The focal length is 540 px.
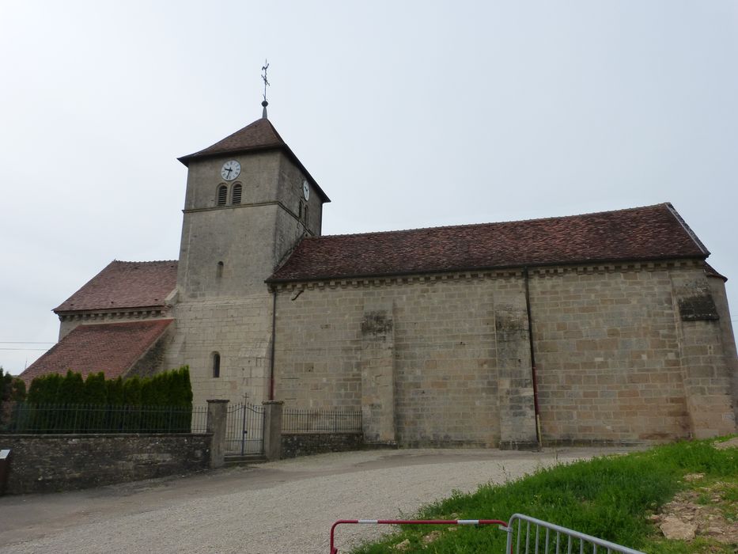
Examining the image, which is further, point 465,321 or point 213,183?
point 213,183

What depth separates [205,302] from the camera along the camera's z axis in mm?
22766

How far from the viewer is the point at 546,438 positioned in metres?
18.0

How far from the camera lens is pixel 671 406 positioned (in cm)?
1755

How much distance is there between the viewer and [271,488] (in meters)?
11.4

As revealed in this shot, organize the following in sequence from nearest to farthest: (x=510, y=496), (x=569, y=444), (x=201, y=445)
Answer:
1. (x=510, y=496)
2. (x=201, y=445)
3. (x=569, y=444)

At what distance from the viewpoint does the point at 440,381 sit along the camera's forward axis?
19.6 meters

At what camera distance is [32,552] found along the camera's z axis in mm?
7707

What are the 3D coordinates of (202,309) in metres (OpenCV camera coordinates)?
(-6.94, 1.37, 22.66)

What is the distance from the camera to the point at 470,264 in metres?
20.3

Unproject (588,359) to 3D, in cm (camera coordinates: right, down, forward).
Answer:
(749, 283, 1855)

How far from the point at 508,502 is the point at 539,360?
41.3 feet

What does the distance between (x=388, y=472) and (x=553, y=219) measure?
47.0 feet

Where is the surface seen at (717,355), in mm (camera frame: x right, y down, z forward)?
(10969, 2475, 17062)

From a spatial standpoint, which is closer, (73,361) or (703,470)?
(703,470)

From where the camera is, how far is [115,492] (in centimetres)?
1248

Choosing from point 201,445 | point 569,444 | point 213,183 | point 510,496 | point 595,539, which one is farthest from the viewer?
point 213,183

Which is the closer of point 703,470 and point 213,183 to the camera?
point 703,470

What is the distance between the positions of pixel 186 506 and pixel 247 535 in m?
3.14

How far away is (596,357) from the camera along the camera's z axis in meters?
18.5

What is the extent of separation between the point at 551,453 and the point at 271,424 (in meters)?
8.59

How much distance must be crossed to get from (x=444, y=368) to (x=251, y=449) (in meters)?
7.37

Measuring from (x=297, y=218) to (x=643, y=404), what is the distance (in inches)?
636
